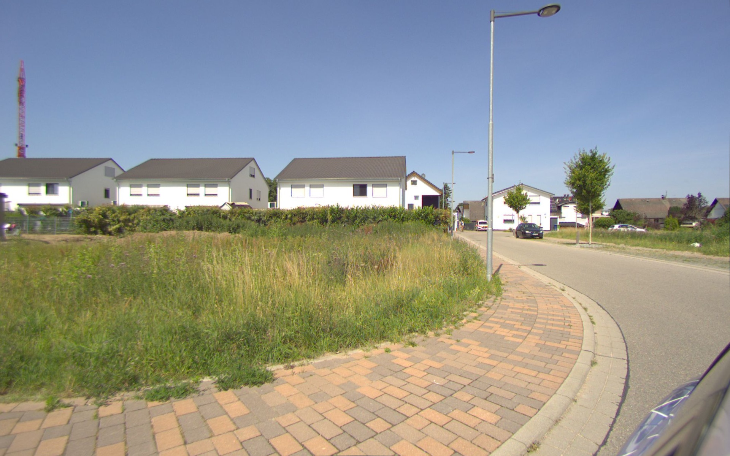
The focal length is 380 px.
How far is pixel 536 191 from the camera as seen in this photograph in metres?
60.7

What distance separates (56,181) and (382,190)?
1523 inches

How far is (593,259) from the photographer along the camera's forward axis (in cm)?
1437

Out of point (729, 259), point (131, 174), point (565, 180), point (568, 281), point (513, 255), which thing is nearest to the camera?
point (568, 281)

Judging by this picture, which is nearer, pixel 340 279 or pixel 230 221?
pixel 340 279

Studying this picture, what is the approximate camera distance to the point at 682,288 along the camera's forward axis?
820 centimetres

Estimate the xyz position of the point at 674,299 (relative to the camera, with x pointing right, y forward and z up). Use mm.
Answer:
(5971, 7165, -1387)

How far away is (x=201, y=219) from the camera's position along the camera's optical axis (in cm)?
2858

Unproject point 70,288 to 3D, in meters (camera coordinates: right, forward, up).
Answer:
(-3.80, 4.95, -0.82)

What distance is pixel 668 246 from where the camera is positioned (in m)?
19.5

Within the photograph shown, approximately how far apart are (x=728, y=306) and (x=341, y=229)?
66.8ft

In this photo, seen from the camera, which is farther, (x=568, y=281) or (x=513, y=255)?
(x=513, y=255)

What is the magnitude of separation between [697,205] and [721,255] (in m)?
87.5

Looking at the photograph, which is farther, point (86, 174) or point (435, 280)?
point (86, 174)

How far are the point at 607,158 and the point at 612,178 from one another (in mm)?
1421

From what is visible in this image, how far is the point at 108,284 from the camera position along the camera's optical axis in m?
6.04

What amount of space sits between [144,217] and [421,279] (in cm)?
2976

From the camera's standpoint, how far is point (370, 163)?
44.5 metres

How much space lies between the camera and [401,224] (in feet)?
76.2

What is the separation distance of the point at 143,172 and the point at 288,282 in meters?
45.4

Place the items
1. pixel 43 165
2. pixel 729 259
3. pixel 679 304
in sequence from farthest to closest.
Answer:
pixel 43 165, pixel 729 259, pixel 679 304

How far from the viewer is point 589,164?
71.1ft

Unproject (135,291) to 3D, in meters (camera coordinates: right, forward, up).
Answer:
(-3.37, 5.67, -0.98)
